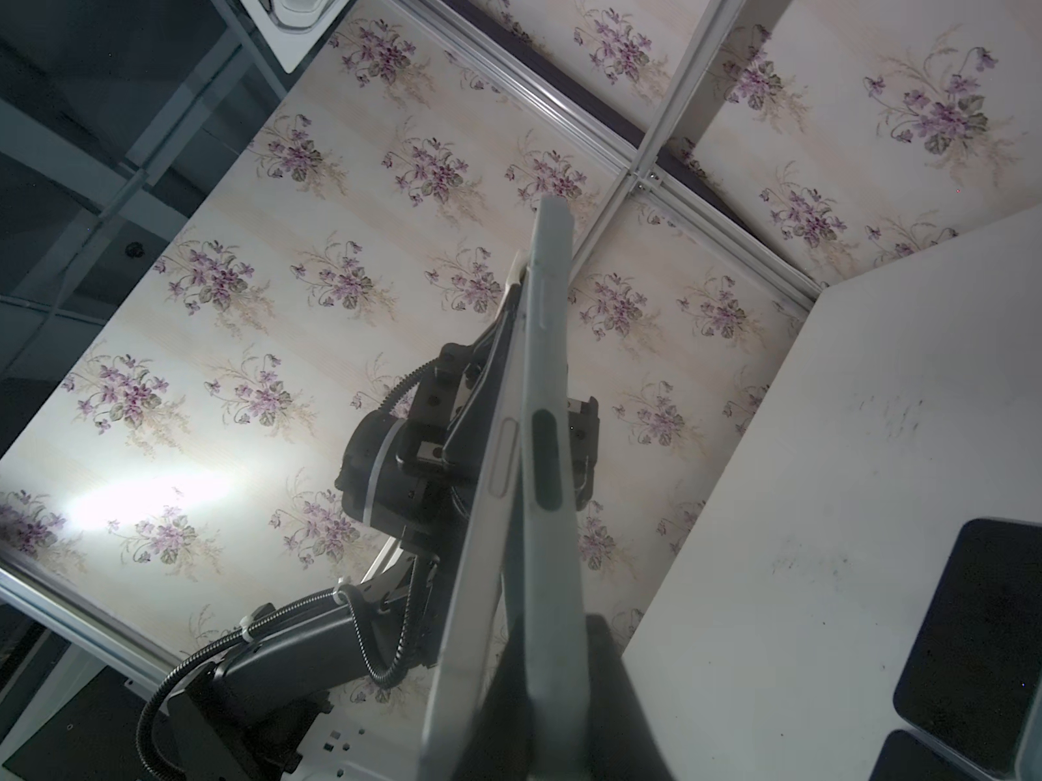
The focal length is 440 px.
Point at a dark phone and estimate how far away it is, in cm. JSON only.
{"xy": [970, 679], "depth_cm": 27.8}
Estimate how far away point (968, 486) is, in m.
0.353
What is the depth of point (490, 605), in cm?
8.0
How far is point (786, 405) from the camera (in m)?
0.659
